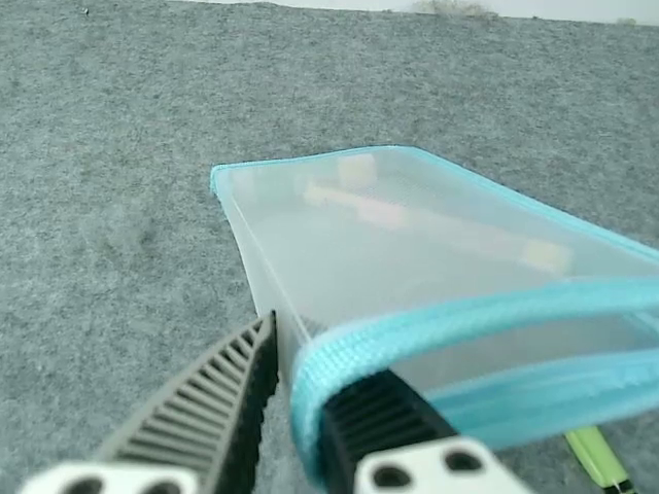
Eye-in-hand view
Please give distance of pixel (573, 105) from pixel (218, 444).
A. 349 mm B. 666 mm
A
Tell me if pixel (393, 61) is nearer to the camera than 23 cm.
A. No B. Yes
A
